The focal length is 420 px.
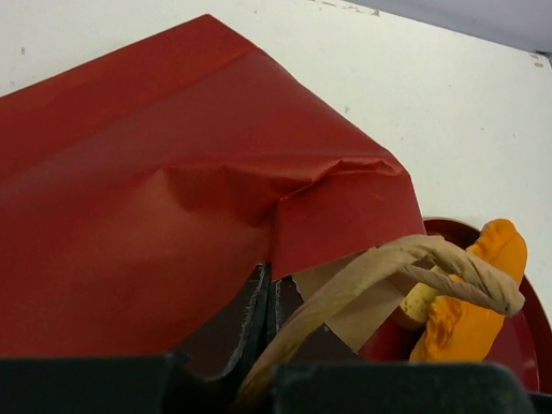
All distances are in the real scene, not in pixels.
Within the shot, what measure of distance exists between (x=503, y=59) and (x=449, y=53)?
14.6 cm

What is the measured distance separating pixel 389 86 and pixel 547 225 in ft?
1.080

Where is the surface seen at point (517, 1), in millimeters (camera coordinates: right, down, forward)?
(410, -350, 674)

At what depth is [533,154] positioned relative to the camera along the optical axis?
66.1cm

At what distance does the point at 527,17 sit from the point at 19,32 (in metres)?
0.786

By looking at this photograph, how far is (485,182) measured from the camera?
1.916ft

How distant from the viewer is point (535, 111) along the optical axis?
71.1 centimetres

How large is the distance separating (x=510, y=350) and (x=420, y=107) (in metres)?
0.337

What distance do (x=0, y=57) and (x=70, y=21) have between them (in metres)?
0.072

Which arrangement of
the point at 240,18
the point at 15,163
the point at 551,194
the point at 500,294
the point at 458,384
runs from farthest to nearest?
the point at 551,194
the point at 240,18
the point at 15,163
the point at 500,294
the point at 458,384

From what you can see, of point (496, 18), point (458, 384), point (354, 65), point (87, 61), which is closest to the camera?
point (458, 384)

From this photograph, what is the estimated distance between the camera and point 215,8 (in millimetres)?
480

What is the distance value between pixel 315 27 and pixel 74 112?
0.332m

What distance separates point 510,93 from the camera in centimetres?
69.4

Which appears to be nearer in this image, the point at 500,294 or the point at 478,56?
the point at 500,294

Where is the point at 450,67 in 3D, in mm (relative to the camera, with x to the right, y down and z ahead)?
(278, -223, 642)

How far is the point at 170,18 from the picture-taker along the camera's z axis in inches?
17.68

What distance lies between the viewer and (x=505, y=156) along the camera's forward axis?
0.627m

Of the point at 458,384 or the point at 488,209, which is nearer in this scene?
the point at 458,384

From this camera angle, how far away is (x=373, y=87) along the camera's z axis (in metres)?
0.549

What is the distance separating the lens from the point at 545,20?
73.0 centimetres

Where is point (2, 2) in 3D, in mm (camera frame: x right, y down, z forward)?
(-244, -183, 381)

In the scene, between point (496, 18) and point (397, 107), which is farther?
point (496, 18)
